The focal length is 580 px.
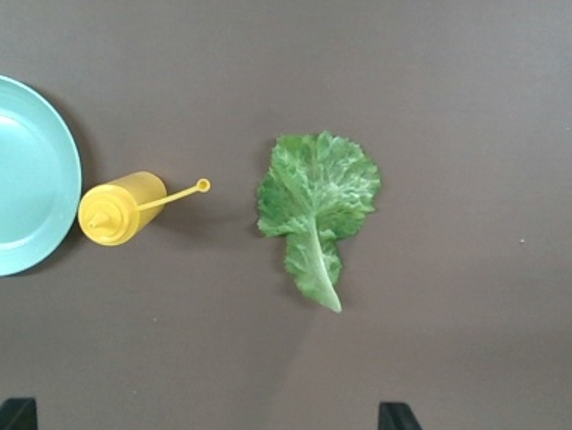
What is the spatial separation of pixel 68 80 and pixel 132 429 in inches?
14.55

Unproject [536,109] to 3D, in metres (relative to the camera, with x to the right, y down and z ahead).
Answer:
(0.245, -0.104, 0.580)

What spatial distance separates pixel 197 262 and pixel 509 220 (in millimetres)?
317

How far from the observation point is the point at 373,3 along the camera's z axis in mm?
560

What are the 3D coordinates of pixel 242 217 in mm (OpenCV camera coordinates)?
(-44, 2, 585)

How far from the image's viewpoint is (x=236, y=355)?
606 millimetres

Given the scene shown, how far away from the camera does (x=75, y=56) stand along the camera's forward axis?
55.6cm

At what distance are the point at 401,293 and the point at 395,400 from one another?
11.5cm

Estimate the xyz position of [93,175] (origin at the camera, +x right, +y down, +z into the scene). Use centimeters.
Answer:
(-19.4, -4.0, 57.4)

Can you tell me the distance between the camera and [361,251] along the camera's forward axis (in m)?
0.594

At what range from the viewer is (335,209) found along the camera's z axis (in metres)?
0.572

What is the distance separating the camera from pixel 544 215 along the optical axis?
59.5 cm

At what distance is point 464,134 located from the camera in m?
0.581

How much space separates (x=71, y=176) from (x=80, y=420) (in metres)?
0.263

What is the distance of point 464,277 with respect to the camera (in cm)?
60.2

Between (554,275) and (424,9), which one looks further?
(554,275)

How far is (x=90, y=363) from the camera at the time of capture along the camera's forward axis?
0.602 m

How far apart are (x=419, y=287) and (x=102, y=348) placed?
0.334 meters

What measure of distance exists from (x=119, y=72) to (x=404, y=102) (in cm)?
28.1

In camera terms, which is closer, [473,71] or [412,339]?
[473,71]
